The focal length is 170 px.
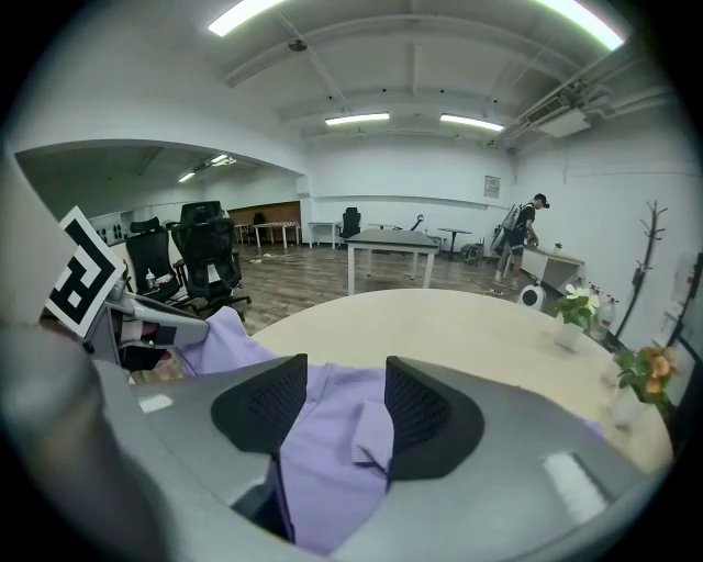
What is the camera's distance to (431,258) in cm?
131.7

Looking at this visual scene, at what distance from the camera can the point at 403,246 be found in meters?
1.338

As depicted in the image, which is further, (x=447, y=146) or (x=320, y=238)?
(x=320, y=238)

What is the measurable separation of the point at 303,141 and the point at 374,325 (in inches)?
208.23

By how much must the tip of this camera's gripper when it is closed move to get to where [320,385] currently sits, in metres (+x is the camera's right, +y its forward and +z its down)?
(-0.030, 0.087, 0.092)

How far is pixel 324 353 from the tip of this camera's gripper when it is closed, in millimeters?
196

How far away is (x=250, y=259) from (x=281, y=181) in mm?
2731

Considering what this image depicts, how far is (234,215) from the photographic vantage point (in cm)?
555.6

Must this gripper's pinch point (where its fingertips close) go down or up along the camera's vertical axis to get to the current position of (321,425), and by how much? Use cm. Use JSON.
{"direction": "down", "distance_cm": 11.5}

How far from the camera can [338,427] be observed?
143 mm

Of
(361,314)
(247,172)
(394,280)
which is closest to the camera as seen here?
(361,314)

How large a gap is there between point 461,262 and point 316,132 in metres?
4.876

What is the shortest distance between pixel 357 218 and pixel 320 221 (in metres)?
1.221

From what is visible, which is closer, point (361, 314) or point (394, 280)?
point (361, 314)

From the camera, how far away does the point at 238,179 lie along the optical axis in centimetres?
488.9

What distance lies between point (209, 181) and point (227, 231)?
7197mm

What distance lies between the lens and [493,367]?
0.221 metres

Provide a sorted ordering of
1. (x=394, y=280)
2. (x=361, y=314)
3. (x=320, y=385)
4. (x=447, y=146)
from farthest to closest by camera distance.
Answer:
(x=447, y=146), (x=394, y=280), (x=361, y=314), (x=320, y=385)

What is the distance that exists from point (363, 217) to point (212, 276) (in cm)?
399.9

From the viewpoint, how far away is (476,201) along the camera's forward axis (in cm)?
341.7

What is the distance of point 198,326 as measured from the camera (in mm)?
145

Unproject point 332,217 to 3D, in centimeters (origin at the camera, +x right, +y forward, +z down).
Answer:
(-47.6, 476.5, -170.9)

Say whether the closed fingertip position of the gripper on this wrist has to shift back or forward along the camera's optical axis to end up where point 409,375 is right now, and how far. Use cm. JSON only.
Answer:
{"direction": "back", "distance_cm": 3.2}

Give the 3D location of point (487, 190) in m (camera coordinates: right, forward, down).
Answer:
(3.517, 3.218, -2.160)

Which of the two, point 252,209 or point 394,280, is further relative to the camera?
point 252,209

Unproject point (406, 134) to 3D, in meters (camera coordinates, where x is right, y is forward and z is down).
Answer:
(1.471, 3.307, -3.546)

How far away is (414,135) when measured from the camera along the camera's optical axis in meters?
3.265
